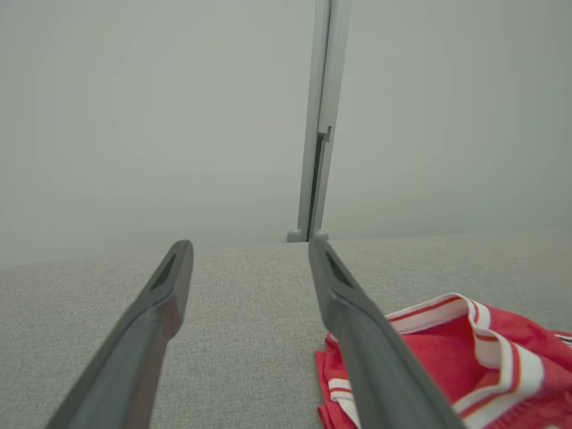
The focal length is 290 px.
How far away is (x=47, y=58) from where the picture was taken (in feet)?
1.735

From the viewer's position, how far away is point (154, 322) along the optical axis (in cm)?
6.9

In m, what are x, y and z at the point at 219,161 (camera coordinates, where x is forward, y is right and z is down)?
(0.681, -0.156, -0.123)

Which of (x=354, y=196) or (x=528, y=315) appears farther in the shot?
(x=354, y=196)

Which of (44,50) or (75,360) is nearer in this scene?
(75,360)

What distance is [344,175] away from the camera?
0.741 meters

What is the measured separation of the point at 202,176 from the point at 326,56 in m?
0.374

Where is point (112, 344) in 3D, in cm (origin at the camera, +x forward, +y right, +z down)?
(6.0, -3.9, 2.9)

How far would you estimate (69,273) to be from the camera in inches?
14.08

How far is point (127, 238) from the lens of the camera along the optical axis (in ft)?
2.331

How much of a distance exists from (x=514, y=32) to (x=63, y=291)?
0.970 meters

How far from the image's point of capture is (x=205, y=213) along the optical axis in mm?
726

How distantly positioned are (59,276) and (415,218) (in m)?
0.808

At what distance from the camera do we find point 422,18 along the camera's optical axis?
0.630 m

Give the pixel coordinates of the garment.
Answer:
(502, 369)

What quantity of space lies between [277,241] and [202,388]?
591 mm

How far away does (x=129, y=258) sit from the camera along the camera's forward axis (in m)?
0.398

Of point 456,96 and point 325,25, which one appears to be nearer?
point 325,25
